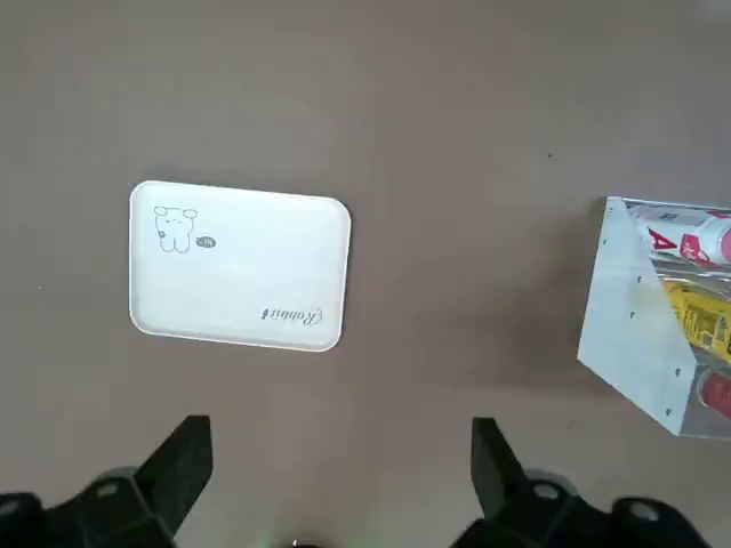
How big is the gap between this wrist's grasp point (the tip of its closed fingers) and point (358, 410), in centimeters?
52.9

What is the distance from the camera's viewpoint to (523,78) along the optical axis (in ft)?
1.890

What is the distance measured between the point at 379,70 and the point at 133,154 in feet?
1.160

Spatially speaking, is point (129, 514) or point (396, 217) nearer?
point (129, 514)

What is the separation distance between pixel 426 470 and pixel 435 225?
0.377 meters

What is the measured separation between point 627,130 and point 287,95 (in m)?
0.456

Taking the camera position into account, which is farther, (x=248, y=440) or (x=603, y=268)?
(x=248, y=440)

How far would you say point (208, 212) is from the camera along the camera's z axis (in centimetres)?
61.4

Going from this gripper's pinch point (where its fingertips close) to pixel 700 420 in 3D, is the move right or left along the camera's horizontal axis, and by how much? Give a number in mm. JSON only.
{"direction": "right", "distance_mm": 332}

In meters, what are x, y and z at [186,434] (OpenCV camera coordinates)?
(-0.055, 0.047, 0.133)

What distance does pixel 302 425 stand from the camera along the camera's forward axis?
0.671 meters

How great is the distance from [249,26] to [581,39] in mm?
430

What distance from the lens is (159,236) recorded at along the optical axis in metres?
0.621

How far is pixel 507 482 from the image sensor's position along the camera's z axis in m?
0.107

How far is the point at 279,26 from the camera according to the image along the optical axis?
0.570 metres

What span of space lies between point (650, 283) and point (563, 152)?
20.8 centimetres

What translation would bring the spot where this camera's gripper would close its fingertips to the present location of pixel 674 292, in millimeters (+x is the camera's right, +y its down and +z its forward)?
(336, -37, 313)

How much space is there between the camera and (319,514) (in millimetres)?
699

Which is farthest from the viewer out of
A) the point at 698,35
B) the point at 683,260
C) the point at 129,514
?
the point at 698,35

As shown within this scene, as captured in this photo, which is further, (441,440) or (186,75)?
(441,440)

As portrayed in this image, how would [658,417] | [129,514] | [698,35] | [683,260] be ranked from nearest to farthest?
[129,514] < [658,417] < [683,260] < [698,35]

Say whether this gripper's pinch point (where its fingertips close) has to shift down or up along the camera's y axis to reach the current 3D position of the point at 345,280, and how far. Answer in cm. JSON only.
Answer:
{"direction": "up", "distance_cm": 5.1}

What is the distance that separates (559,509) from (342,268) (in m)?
0.542

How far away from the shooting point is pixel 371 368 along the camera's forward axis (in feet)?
2.141

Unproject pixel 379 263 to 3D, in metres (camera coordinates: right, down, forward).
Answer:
(0.017, -0.024, 0.624)

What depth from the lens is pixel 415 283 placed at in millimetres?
629

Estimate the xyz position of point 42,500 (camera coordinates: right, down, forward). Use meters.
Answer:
(-0.518, 0.352, 0.702)
